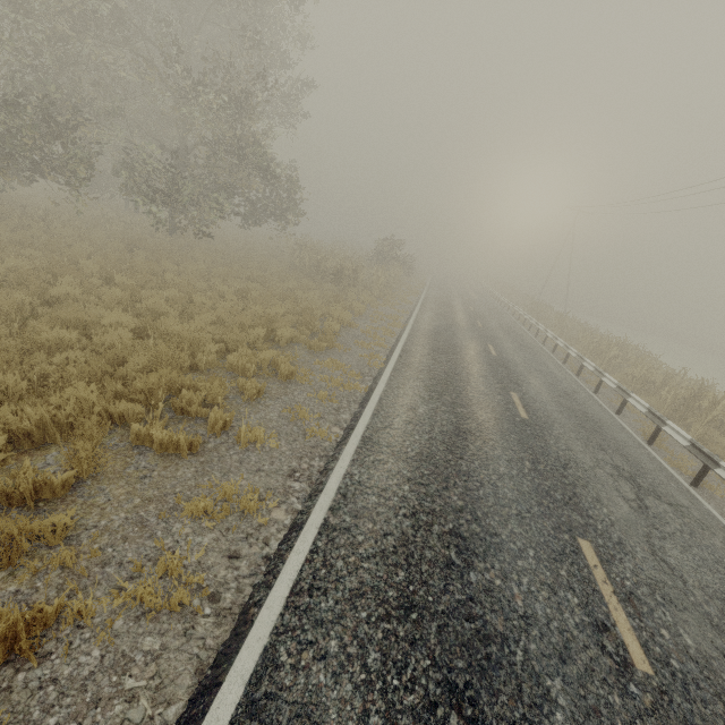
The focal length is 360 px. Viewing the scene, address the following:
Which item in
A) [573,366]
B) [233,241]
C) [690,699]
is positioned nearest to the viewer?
[690,699]

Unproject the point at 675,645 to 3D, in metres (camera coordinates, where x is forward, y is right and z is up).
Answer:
(3.97, 3.43, -3.10)

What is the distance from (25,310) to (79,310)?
3.76 feet

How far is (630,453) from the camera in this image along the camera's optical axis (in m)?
8.90

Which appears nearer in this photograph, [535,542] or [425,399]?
[535,542]

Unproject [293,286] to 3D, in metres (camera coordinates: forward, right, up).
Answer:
(17.05, -3.22, 3.60)

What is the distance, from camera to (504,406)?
372 inches

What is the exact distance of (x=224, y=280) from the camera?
1450 cm

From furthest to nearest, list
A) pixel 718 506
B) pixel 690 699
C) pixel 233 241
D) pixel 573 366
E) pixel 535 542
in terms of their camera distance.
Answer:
pixel 233 241, pixel 573 366, pixel 718 506, pixel 535 542, pixel 690 699

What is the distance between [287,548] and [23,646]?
7.01 feet

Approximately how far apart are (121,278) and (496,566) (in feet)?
37.7

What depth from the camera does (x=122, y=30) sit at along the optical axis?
46.9 feet

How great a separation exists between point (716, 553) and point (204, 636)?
7696 millimetres

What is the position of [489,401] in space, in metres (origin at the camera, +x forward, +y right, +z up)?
(9.50, 3.34, -1.02)

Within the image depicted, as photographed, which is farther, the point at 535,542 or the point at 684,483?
the point at 684,483

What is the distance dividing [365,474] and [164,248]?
16.5 metres

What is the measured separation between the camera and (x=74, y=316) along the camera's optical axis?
7438 millimetres

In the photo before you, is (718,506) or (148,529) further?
(718,506)

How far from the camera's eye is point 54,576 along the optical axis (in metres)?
3.25

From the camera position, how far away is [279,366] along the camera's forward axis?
8.34 m

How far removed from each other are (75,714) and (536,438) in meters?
8.09
